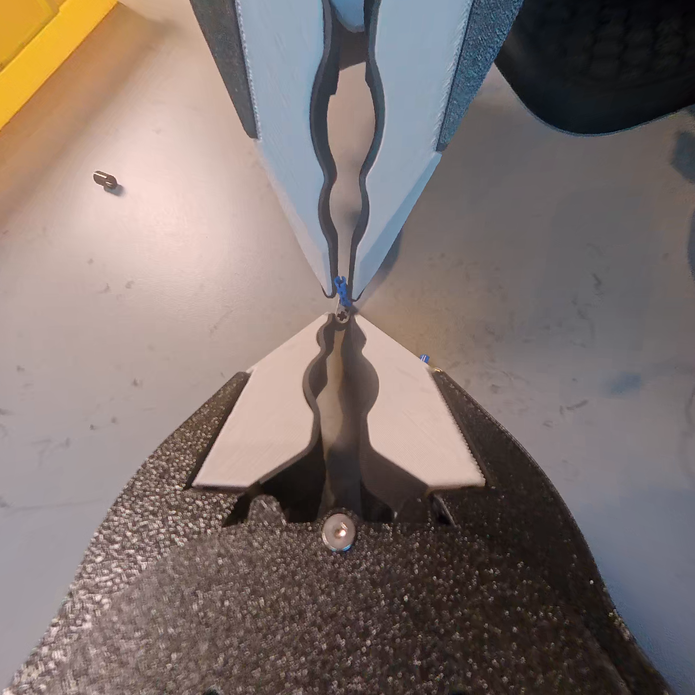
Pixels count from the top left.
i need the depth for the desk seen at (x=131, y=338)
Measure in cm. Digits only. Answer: 15.2
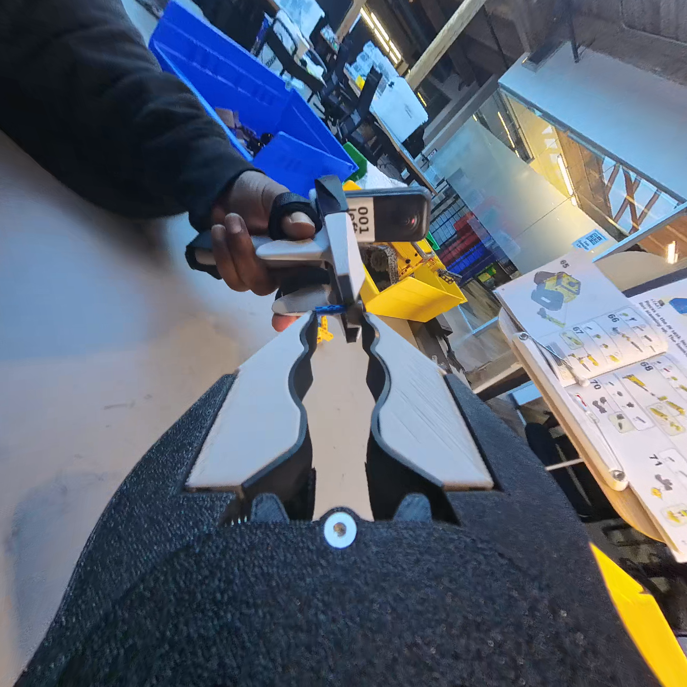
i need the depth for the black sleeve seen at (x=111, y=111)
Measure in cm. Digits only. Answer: 22.2
